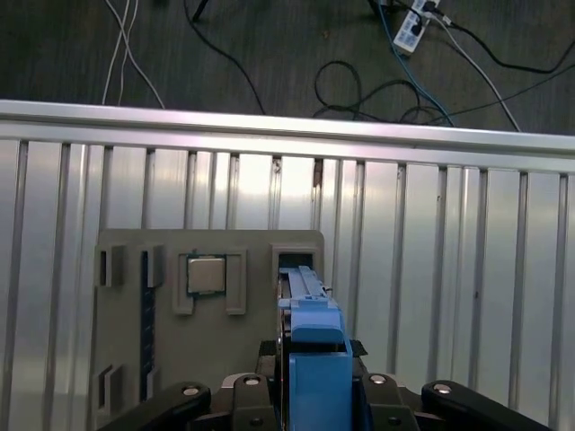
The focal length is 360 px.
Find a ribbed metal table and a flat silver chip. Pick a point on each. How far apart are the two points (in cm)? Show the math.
Ribbed metal table: at (450, 268), depth ~ 34.1 cm
Flat silver chip: at (207, 274), depth ~ 31.7 cm
Offset in the image plane ~ 22.8 cm
Depth offset = 34.1 - 31.7 = 2.4 cm
Distance = sqrt(offset in the image plane**2 + depth offset**2) = sqrt(22.8**2 + 2.4**2) = 22.9 cm
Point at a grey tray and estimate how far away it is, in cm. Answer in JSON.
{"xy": [179, 242], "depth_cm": 32.5}
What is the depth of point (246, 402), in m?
0.10
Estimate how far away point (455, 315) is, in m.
0.34
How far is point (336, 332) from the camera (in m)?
0.12
